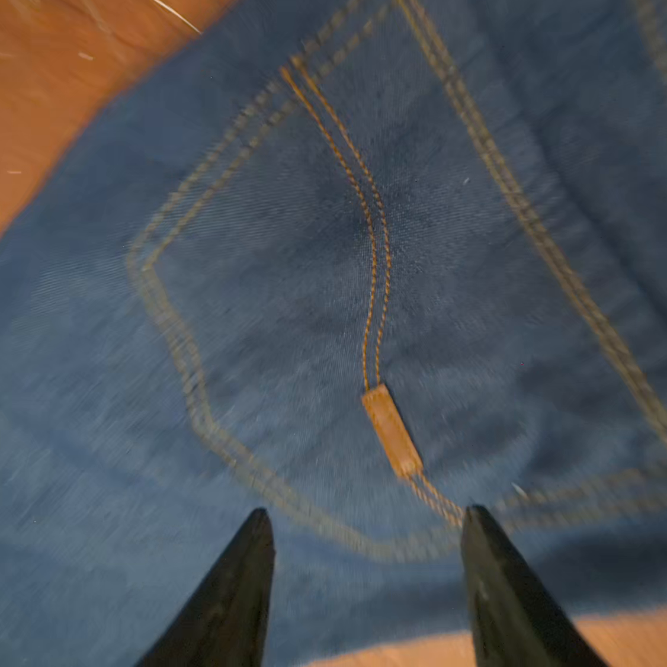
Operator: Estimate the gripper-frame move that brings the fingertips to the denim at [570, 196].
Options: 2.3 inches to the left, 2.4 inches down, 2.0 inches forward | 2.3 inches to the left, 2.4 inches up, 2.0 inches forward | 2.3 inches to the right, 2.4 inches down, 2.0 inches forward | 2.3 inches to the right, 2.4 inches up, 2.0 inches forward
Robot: 2.3 inches to the right, 2.4 inches up, 2.0 inches forward
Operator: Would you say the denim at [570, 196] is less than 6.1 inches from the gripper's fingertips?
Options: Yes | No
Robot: Yes
